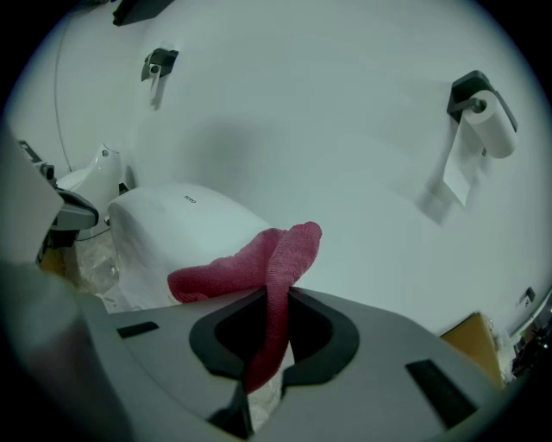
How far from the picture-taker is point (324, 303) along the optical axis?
7.3 cm

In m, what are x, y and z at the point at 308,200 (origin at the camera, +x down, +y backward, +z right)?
(-0.050, -0.308, 0.076)

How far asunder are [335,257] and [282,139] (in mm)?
333

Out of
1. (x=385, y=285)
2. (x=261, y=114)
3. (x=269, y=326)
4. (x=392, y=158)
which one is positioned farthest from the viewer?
(x=385, y=285)

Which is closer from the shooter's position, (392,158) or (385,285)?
(392,158)

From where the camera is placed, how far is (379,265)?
291mm

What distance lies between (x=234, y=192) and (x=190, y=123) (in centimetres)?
31.7

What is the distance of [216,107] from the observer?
0.29 m

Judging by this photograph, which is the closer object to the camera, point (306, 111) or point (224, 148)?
point (306, 111)

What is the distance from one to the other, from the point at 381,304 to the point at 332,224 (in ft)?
1.17

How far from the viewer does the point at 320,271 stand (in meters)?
0.37

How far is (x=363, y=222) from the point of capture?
0.895 ft

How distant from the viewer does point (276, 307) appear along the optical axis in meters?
0.09

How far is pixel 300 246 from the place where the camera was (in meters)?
0.11

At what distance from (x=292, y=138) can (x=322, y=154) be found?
0.247ft

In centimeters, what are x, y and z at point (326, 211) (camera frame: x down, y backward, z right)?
(-2.5, -29.9, 11.9)

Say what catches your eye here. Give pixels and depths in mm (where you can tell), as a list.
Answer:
- toilet (172, 226)
- pink cloth (251, 264): 107 mm

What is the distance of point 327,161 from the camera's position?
0.26m
